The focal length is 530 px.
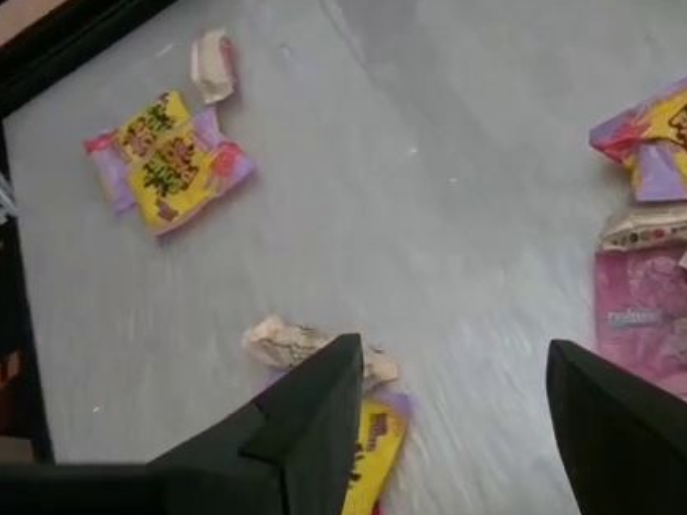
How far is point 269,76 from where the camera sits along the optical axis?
38.8 cm

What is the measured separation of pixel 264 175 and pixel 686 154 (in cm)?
24.0

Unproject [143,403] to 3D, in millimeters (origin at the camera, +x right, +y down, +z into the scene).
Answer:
(-110, 81, 309)

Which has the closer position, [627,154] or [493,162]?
[627,154]

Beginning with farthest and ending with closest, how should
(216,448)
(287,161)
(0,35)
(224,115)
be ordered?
(0,35)
(224,115)
(287,161)
(216,448)

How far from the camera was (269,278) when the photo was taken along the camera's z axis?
0.312 meters

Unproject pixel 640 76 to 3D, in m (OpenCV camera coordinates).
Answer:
(0.162, -0.099, 0.272)

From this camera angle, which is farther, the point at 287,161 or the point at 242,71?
the point at 242,71

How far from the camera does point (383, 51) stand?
1.167 feet

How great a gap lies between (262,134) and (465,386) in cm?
21.8

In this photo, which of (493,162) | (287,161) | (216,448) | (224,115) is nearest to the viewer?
(216,448)

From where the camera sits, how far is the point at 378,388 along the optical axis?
25.5 cm

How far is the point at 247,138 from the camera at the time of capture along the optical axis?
36.9cm

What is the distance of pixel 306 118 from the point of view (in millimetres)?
355

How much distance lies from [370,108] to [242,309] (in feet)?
0.482

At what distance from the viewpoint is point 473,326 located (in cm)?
25.2

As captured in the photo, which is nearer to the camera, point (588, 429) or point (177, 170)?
point (588, 429)

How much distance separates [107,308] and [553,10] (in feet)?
1.095

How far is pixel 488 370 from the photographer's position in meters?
0.240

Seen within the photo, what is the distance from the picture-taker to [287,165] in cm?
34.4

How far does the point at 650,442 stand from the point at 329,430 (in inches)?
1.70

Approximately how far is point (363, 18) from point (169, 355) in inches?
10.19

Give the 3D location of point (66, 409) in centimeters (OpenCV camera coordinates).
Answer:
(-16.0, 8.9, 32.8)
